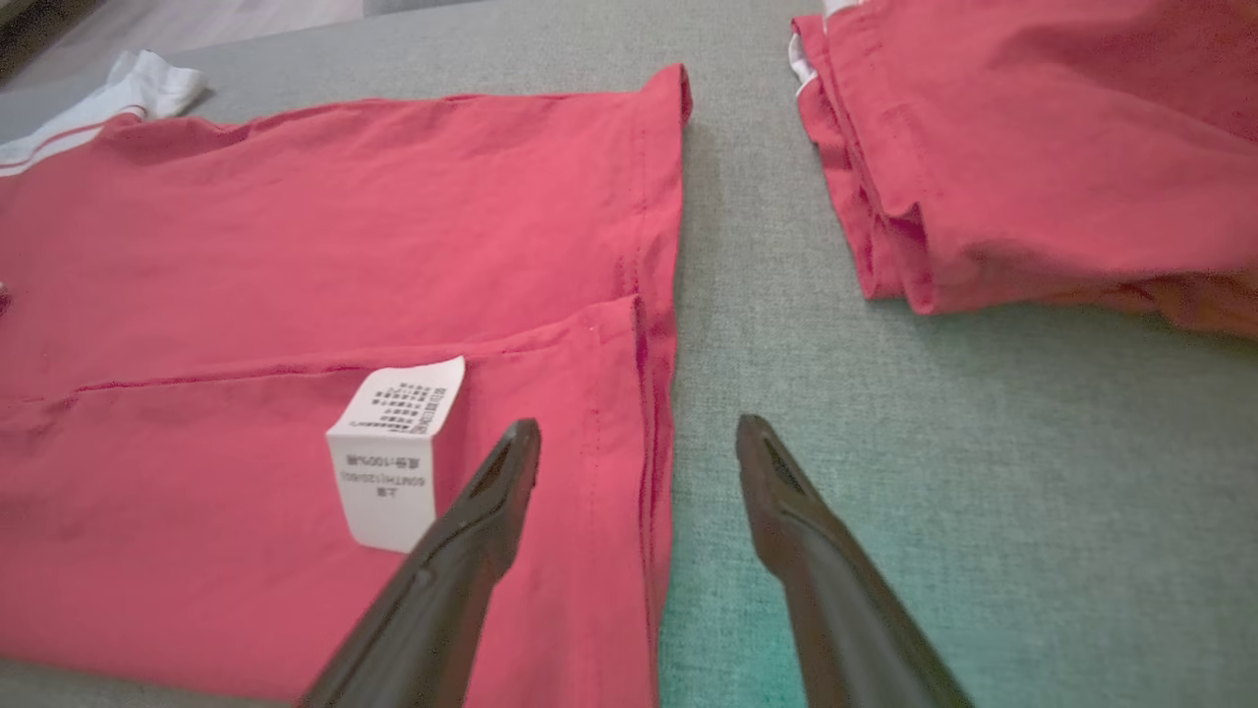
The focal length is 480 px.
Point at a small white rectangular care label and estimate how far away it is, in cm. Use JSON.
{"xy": [394, 447], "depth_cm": 11.4}
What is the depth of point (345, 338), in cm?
15.9
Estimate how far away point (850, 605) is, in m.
0.065
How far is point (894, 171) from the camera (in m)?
0.145
